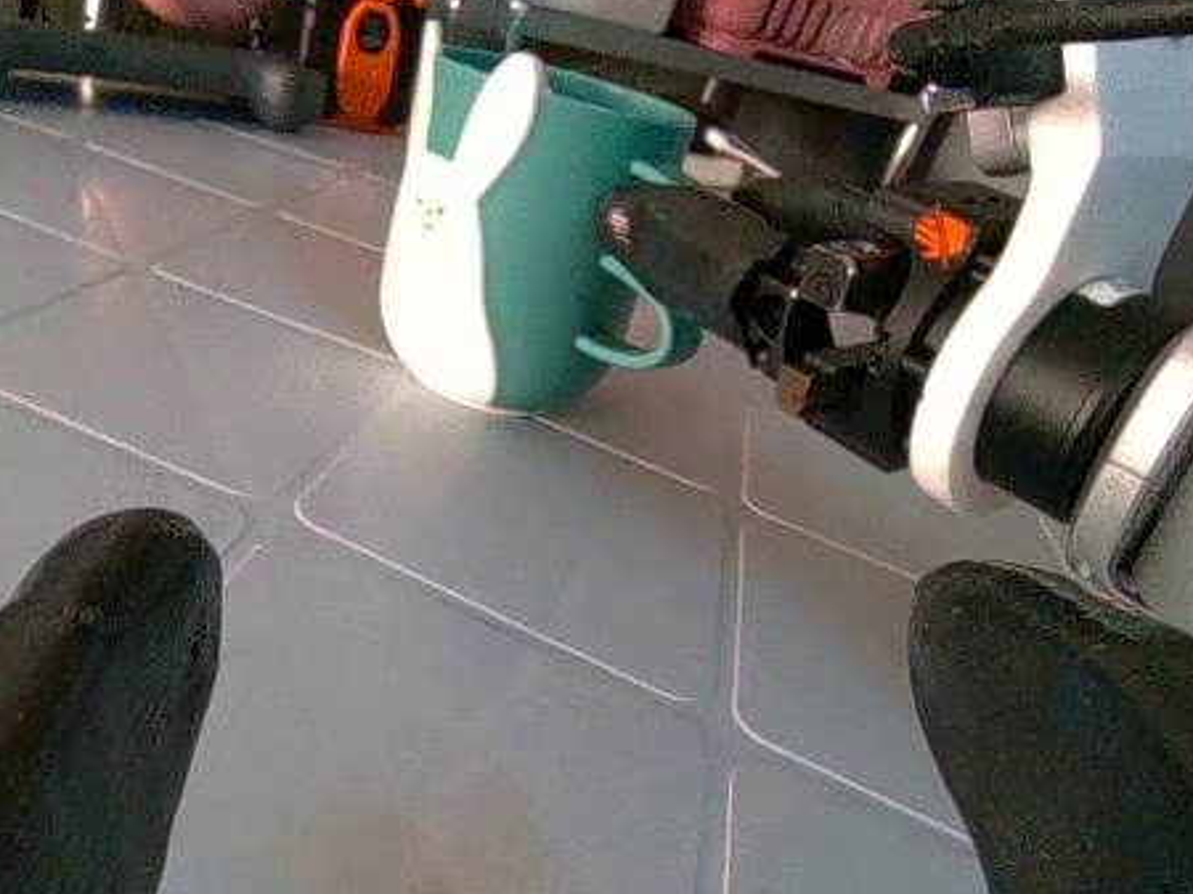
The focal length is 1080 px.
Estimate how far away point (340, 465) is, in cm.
27.3
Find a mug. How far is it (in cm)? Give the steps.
Location: (505, 306)
Endpoints: (521, 409), (583, 78)
Apparent size = √((583 - 521)² + (409 - 78)²) = 337 px
Physical size ≈ 10.2 cm
Distance from the camera = focal length · physical size / apparent size = 1080 · 10.2 / 337 = 32.7 cm
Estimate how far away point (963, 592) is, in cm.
9.5
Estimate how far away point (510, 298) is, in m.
0.305
